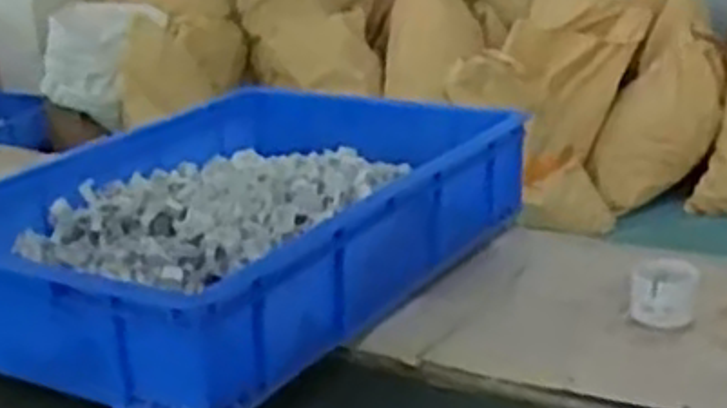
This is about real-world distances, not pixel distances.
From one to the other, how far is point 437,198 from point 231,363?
34.5 centimetres

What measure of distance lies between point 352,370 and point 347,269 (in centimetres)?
9.4

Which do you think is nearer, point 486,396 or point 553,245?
point 486,396

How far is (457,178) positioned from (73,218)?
40.3cm

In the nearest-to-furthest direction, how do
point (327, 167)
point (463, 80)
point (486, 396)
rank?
1. point (486, 396)
2. point (327, 167)
3. point (463, 80)

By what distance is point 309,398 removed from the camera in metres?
0.969

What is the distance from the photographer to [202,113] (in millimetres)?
1353

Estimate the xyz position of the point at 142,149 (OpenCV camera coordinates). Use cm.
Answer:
(-25.1, -6.2, 128.6)

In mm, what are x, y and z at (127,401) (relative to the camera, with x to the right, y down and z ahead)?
(-190, 159, 922)

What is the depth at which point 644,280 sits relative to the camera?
1.038 metres

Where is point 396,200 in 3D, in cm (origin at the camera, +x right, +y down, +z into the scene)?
(3.1, -0.3, 108.3)

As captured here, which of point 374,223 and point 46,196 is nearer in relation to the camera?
point 374,223

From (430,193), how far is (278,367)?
0.272 m

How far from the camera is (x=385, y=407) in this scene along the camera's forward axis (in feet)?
3.153

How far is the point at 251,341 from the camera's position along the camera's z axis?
0.903 metres

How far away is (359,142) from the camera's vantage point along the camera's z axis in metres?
1.371

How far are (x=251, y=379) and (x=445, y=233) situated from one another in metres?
0.328

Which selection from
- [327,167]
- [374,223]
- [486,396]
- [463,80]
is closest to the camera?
[486,396]

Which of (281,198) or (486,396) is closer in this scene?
(486,396)

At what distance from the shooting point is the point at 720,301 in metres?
1.058

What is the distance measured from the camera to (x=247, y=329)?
898mm

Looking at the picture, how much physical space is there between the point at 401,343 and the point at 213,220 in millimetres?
222

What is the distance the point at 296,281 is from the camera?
954mm
